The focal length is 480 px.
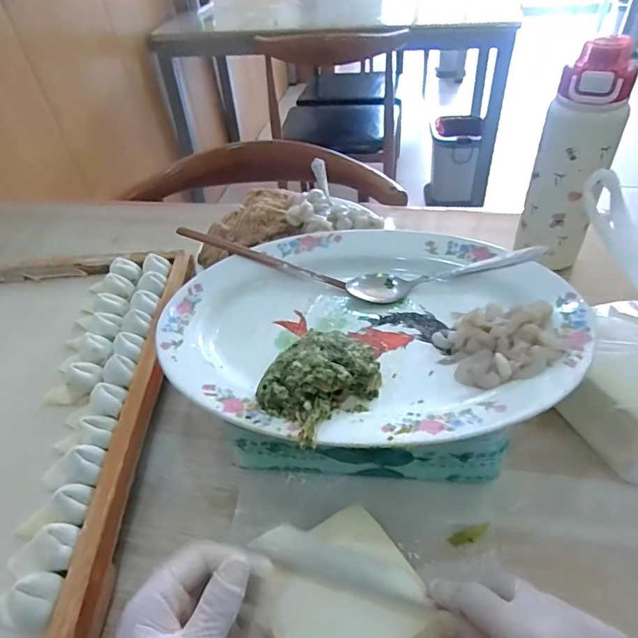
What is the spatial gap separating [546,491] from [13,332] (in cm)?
57.7

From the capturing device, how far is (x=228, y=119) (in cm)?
234.9

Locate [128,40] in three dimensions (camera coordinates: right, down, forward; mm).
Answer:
(-642, -938, 1606)

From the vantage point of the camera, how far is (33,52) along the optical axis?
1.178 metres

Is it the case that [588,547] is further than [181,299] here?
No

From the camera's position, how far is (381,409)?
347 mm

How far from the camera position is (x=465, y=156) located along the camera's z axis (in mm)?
1943

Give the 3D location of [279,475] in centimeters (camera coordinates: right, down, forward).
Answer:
(-3.4, 13.6, 41.5)

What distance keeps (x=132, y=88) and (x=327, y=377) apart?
166.6cm

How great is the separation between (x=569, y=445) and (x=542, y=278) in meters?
0.148

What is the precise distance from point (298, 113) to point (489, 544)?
6.856 ft

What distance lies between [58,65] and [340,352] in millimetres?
1353

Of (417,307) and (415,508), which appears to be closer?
(415,508)

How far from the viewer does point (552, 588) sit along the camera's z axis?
340 mm

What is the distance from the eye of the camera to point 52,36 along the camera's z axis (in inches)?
49.31

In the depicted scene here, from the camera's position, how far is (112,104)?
1.525 meters

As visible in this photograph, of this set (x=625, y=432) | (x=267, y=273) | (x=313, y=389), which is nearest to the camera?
(x=313, y=389)

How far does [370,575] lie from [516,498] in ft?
0.460

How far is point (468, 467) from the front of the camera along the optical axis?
0.376 m

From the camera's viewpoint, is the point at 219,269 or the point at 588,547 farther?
the point at 219,269

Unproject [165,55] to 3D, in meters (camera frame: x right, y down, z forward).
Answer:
(-0.557, -0.954, 1.728)

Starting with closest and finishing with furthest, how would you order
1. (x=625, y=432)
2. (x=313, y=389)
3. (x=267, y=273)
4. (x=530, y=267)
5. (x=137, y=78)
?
(x=313, y=389), (x=625, y=432), (x=530, y=267), (x=267, y=273), (x=137, y=78)

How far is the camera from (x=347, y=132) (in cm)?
178.3
